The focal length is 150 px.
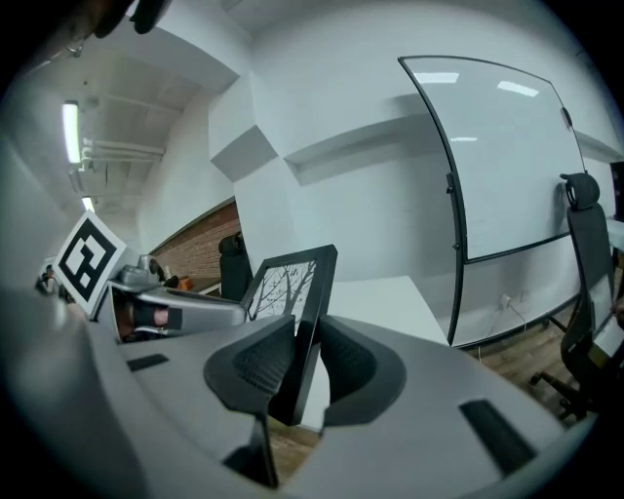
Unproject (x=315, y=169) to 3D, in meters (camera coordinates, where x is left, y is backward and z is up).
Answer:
(-0.024, -0.832, 0.463)

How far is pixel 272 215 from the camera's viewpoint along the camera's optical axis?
795 mm

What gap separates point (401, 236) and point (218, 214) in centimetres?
149.2

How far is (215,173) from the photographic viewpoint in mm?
1034

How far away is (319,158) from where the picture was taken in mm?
809

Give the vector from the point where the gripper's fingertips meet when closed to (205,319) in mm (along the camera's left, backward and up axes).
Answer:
(88, -1, -13)

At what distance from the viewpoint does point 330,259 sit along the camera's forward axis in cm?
14.2

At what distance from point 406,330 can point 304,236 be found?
64.8 cm

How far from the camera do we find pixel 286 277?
152mm

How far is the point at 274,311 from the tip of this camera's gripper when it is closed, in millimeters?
41

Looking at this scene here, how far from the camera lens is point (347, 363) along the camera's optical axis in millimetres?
76

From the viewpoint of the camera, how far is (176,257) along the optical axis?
1837 mm

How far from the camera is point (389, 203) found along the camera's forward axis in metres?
0.718

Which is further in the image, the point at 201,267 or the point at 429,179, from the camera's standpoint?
the point at 201,267

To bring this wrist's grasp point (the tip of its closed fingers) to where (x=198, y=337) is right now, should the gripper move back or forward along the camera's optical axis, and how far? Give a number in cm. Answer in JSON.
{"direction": "back", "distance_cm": 4.7}

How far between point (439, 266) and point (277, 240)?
36.29 inches

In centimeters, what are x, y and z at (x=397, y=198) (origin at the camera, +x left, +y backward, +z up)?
(-45.5, -69.7, 25.0)

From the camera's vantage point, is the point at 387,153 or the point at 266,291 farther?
the point at 387,153

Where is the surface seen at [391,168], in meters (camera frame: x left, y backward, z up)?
(-0.427, -0.677, 0.413)

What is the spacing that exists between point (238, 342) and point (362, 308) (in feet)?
1.548

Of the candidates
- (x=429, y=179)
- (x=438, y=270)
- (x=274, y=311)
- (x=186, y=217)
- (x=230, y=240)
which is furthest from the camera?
(x=186, y=217)

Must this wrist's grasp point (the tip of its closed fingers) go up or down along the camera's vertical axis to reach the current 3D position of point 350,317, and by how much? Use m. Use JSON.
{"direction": "down", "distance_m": 0.171}

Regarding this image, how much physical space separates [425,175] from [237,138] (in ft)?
3.289

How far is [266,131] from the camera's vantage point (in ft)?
2.070

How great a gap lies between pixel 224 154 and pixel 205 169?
625 millimetres

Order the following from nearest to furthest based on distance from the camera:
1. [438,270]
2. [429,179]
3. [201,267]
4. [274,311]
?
[274,311] → [429,179] → [438,270] → [201,267]

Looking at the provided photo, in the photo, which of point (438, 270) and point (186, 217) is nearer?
point (438, 270)
